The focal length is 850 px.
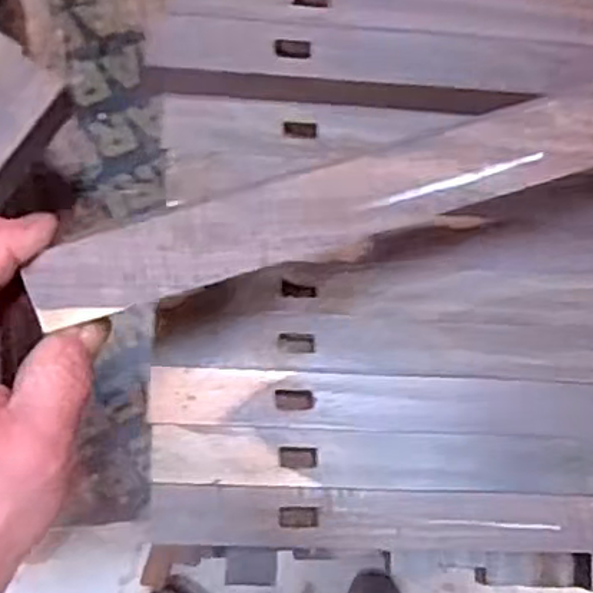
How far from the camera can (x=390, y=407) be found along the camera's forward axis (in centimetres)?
44.5

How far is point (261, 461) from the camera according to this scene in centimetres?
43.5

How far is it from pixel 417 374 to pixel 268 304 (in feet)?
0.288

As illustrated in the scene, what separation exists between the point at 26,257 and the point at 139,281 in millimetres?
42

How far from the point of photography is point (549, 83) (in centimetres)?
48.0

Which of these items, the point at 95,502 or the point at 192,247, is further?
the point at 95,502

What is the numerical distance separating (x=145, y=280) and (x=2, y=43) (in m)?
0.224

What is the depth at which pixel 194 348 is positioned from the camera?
44.6 cm

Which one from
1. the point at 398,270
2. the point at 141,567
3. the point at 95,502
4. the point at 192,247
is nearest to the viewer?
the point at 192,247

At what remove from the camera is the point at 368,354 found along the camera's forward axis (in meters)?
0.452

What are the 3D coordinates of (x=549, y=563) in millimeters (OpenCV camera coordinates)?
(159, 168, 515)

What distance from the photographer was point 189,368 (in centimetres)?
44.5

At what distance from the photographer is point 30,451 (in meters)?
0.306

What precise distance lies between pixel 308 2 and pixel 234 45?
0.155ft

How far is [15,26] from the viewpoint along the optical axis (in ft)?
2.057

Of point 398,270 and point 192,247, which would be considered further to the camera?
point 398,270

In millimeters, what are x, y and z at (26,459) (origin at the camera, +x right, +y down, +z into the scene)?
(-96, 58, 305)

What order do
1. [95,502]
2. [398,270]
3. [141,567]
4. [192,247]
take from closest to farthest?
[192,247] < [398,270] < [95,502] < [141,567]

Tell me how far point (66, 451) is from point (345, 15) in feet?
0.924

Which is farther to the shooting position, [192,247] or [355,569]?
[355,569]

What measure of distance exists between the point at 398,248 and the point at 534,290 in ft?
0.255

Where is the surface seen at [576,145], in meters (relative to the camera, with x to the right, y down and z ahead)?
(0.115, -0.061, 0.346)

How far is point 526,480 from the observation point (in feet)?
1.434
